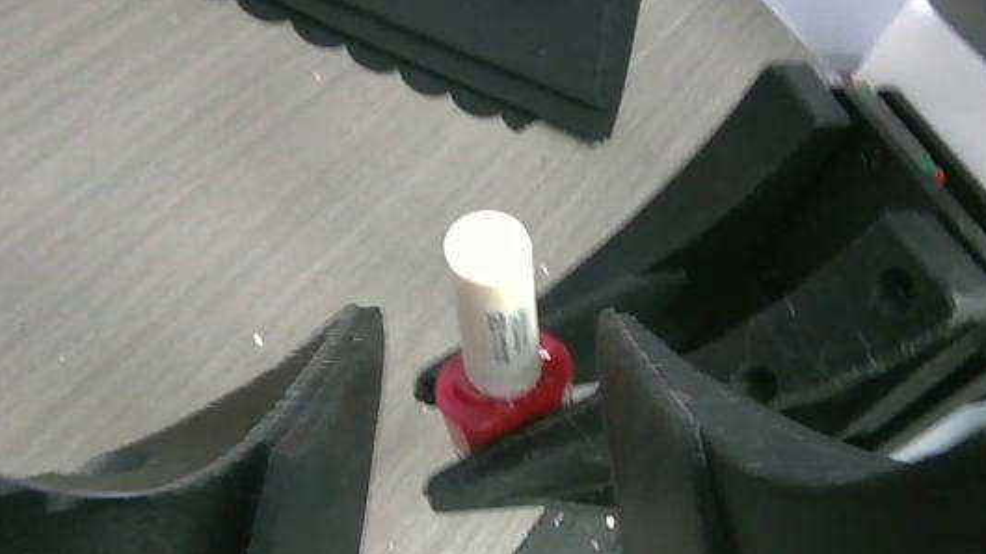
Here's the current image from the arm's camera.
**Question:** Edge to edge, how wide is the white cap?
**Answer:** 1.4 cm

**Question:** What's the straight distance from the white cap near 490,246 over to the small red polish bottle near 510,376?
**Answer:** 3.8 cm

